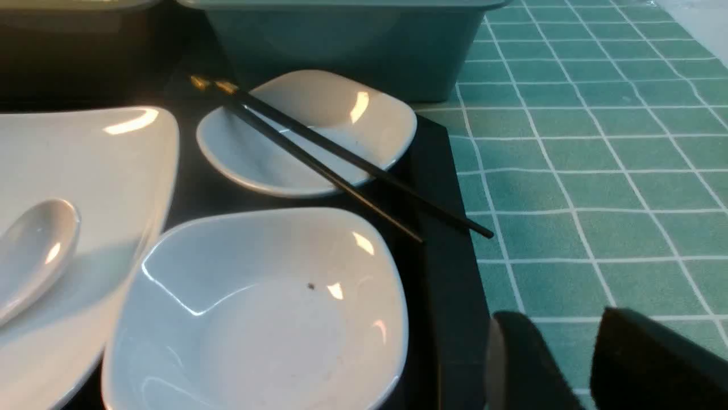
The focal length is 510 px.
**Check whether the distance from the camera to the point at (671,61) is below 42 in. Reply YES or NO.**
YES.

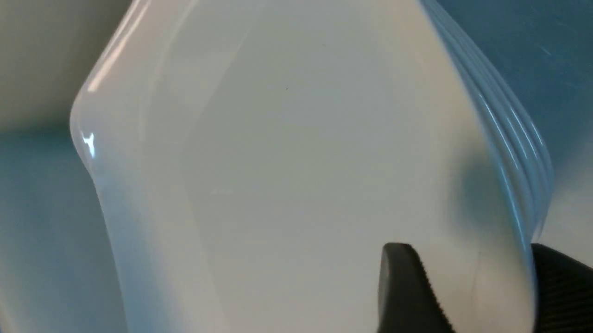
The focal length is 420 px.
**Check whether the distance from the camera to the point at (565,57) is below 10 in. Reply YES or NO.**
YES.

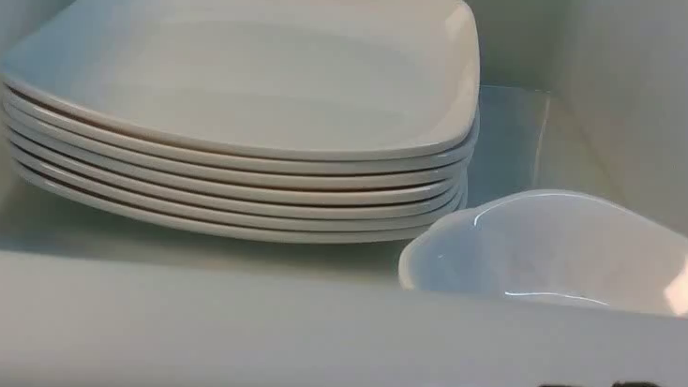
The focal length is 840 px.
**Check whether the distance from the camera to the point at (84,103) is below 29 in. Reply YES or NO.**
YES.

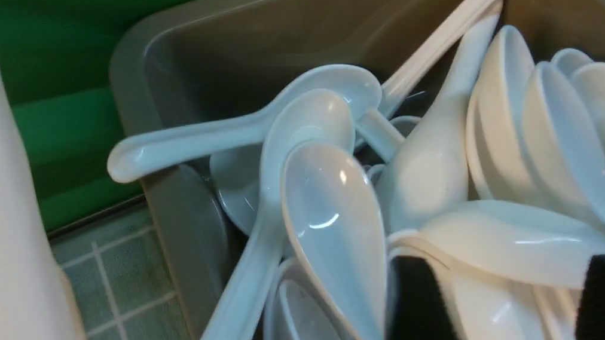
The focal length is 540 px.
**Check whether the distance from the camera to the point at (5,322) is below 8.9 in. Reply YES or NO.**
YES.

